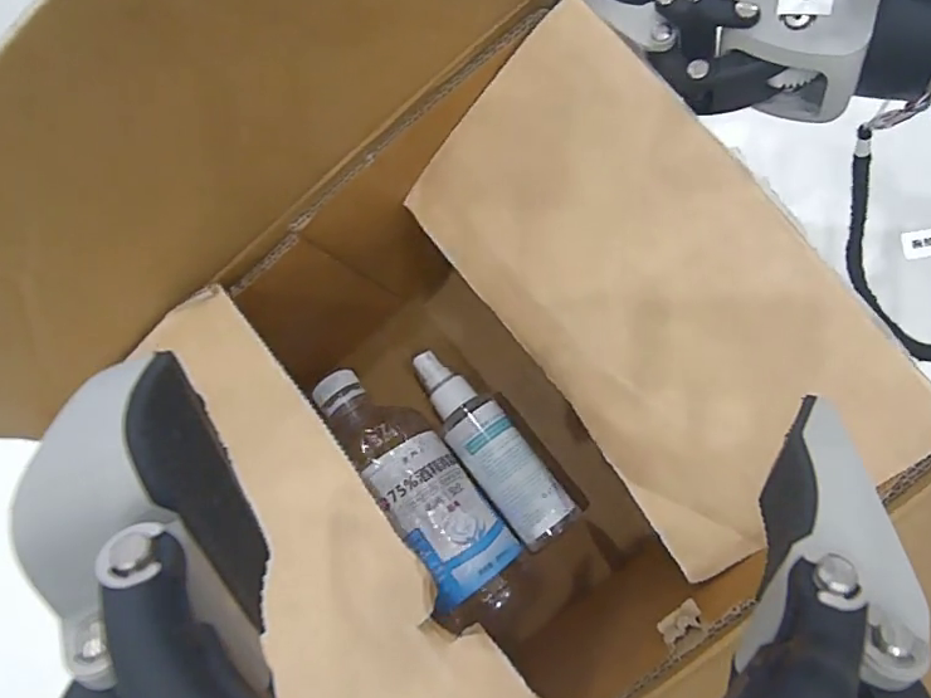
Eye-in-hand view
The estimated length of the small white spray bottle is 139 millimetres.
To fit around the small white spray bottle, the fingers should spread 40 millimetres.
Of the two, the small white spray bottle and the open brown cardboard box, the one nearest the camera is the open brown cardboard box.
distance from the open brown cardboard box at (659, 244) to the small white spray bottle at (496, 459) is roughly 170 millimetres
